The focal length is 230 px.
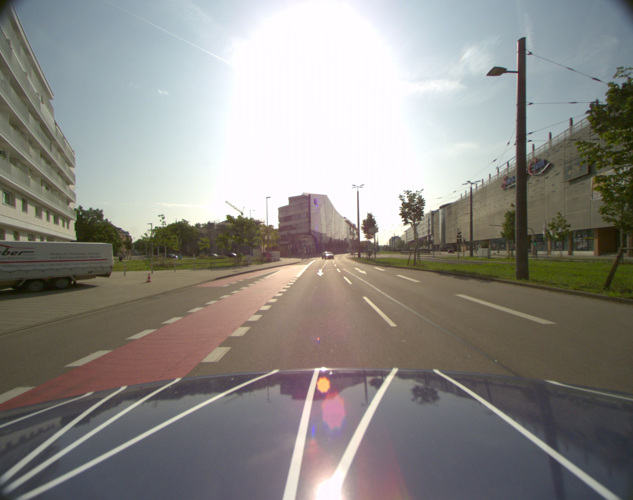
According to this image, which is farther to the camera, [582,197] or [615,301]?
[582,197]

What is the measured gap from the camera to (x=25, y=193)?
20.2 m

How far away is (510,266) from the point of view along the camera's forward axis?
18747 mm

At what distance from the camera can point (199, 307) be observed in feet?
24.8

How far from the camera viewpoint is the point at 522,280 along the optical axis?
9141 mm

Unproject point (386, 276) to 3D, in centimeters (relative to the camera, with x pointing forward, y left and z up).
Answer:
(1333, -408, -156)

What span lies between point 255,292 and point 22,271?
878cm

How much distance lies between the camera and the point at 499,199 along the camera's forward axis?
67.5m

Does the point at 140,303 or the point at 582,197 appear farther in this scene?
the point at 582,197

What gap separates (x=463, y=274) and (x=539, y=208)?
188 feet

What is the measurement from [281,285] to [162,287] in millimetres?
6130

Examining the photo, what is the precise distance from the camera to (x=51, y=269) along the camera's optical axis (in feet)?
31.5

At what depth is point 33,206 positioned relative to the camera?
2246 centimetres

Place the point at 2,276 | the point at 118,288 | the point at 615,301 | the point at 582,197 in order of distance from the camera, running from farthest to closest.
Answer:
the point at 582,197 → the point at 118,288 → the point at 2,276 → the point at 615,301

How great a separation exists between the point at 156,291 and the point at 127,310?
3.58 metres

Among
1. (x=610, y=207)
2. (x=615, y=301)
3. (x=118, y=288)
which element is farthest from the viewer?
(x=610, y=207)

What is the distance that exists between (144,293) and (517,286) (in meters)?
15.1

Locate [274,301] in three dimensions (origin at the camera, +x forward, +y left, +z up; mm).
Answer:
(8008, 1465, -1772)

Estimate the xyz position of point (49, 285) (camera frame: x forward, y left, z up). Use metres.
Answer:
(9.77, 11.26, -1.49)

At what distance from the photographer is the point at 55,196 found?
27.9 m

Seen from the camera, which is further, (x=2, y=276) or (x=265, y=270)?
(x=265, y=270)

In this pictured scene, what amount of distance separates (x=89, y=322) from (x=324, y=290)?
7429 millimetres

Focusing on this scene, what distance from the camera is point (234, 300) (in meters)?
8.54
